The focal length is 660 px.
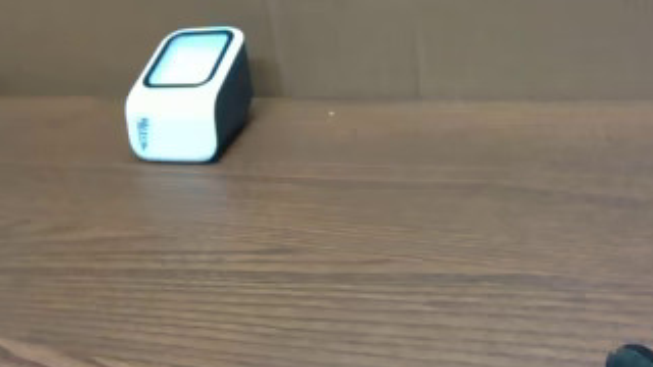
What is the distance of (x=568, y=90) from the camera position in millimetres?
598

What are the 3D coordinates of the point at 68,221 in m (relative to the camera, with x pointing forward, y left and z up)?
(0.526, 0.209, -0.030)

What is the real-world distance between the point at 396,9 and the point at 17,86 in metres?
0.53

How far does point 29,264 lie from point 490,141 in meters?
0.37

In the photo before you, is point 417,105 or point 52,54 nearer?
point 417,105

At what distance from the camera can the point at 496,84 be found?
61.7 centimetres

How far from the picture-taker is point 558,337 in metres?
0.36

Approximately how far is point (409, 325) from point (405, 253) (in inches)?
2.60

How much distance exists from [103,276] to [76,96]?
1.334 ft

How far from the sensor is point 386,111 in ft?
2.07

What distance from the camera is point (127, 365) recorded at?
0.37m

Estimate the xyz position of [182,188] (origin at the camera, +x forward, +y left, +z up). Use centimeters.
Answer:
(54.7, 12.0, -0.4)

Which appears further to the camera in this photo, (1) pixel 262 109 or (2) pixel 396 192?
(1) pixel 262 109

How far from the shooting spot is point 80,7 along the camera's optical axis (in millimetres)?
737

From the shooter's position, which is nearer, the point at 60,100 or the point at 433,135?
the point at 433,135

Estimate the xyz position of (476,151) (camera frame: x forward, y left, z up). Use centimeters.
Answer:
(54.0, -11.9, 2.6)

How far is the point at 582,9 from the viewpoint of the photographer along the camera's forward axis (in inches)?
22.00

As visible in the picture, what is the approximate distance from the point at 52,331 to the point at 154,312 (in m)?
0.06

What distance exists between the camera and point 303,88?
0.69m

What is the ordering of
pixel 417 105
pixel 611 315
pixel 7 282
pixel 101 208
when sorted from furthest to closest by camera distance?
pixel 417 105
pixel 101 208
pixel 7 282
pixel 611 315

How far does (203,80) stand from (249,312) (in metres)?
0.25

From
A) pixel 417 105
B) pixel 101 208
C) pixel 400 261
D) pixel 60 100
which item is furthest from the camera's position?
pixel 60 100

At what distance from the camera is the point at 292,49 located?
0.67 metres
